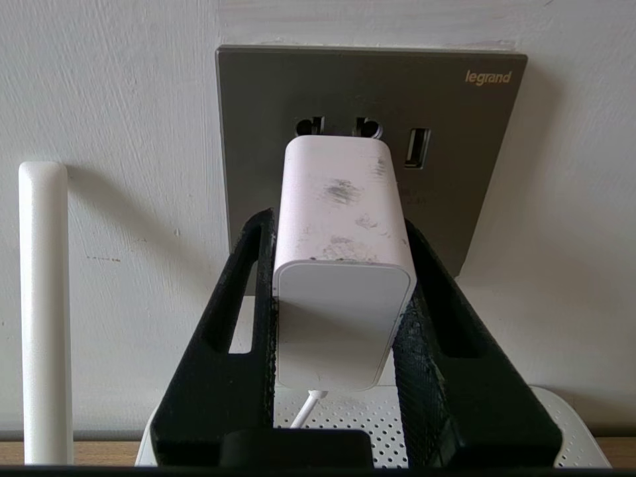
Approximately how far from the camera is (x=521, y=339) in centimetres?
20.1

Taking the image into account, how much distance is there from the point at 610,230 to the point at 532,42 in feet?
0.28

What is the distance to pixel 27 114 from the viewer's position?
5.11 inches

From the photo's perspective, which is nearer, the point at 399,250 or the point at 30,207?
the point at 399,250

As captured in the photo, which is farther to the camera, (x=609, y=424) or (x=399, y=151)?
(x=609, y=424)

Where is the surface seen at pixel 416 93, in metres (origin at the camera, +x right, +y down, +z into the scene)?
(0.028, -0.042, 0.127)

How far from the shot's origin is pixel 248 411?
2.67 inches

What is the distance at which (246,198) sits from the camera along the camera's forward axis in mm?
141

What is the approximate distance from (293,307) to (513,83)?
0.09 metres

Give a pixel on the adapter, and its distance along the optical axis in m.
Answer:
(340, 259), 0.090 m

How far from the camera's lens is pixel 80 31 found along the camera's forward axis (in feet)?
0.39

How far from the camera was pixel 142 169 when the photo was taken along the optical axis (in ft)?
0.47

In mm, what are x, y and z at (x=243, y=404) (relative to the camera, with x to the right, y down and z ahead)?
(-12, 27, 68)

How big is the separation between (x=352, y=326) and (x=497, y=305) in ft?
0.36

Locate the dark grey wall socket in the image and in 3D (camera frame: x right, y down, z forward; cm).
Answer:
(463,171), at (4.7, -2.1, 14.2)

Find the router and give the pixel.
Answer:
[562,430]

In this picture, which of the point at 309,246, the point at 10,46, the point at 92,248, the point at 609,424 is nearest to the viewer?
the point at 309,246

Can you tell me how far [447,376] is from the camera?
0.08 m

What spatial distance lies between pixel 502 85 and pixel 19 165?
0.510ft

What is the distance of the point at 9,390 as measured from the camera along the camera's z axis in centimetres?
19.7
